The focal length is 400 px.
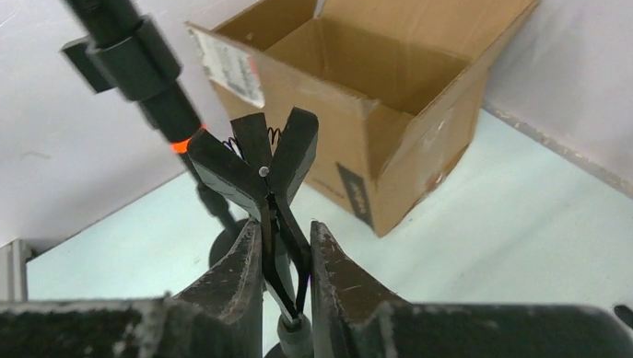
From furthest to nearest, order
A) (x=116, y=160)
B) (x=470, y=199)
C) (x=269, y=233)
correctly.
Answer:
(x=116, y=160) > (x=470, y=199) > (x=269, y=233)

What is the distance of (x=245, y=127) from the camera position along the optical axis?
0.15m

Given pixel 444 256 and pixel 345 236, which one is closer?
pixel 444 256

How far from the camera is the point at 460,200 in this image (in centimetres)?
50.8

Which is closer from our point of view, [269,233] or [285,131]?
[269,233]

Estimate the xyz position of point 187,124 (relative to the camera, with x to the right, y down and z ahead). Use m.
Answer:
(-0.097, -0.041, 0.291)

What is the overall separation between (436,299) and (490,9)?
1.109 feet

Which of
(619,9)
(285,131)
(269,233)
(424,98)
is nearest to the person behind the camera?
(269,233)

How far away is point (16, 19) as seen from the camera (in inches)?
17.72

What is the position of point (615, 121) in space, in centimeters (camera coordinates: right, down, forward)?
(33.5, -6.5, 46.6)

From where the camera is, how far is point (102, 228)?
1.945ft

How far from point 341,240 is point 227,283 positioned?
42.3cm

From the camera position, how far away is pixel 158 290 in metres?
0.50

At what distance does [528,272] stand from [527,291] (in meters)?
0.02

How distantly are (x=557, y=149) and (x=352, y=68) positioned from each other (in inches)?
12.17

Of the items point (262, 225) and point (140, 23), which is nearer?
point (262, 225)

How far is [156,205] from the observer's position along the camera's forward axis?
60.3cm

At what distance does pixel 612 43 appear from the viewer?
42.5cm

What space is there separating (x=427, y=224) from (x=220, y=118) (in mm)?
395

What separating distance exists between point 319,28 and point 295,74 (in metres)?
0.30

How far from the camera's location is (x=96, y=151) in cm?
60.2

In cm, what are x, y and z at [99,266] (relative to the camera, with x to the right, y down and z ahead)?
(-31.3, 12.6, 54.8)

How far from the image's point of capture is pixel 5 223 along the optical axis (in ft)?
1.93
